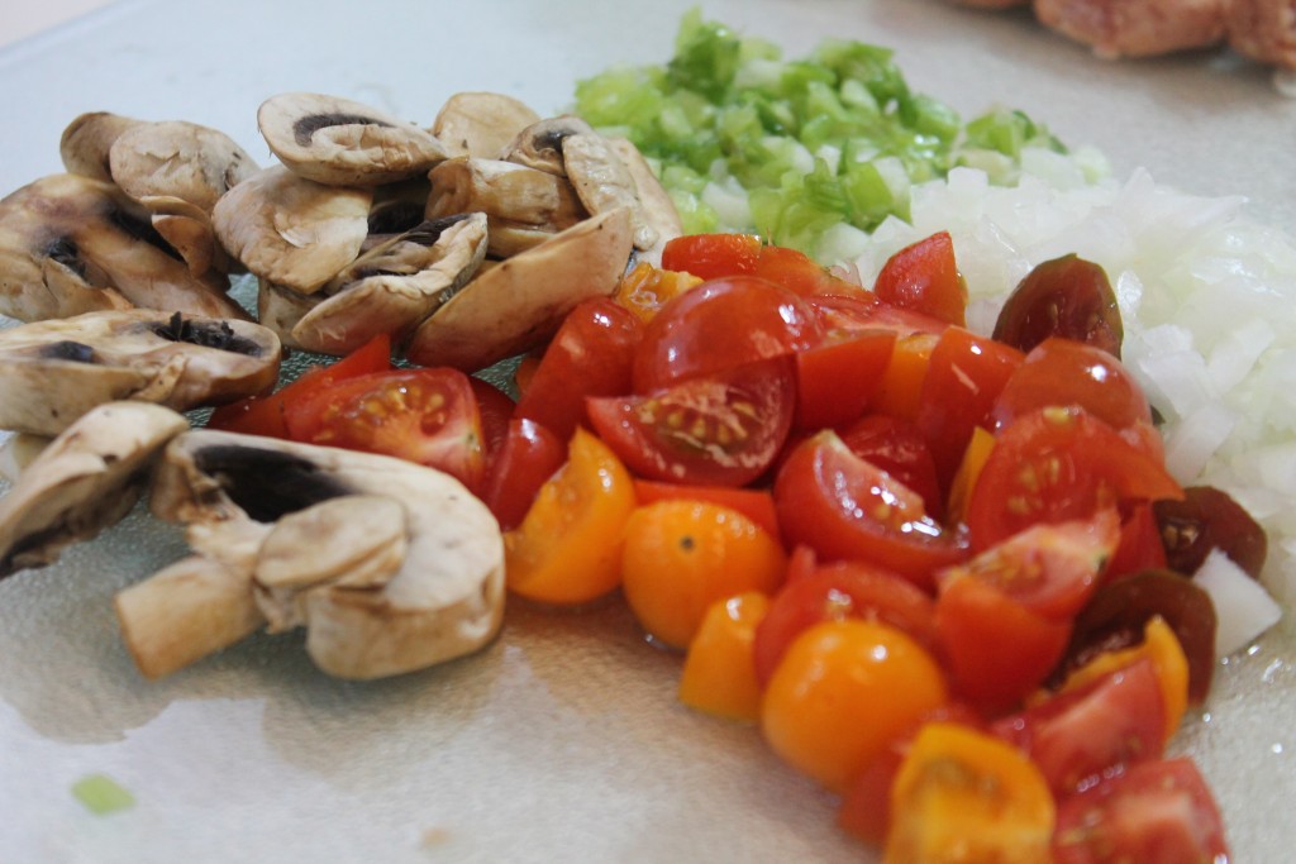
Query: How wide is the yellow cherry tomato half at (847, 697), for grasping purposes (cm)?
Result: Close to 2.2 centimetres.
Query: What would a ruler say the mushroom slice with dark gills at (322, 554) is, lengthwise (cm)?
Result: I'd say 4.7 centimetres.
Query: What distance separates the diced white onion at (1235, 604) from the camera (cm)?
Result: The camera is 24.7 centimetres from the diced white onion at (1235, 604).
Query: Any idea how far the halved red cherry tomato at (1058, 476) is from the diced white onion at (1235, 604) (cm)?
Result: Around 3.2 centimetres, point to point.
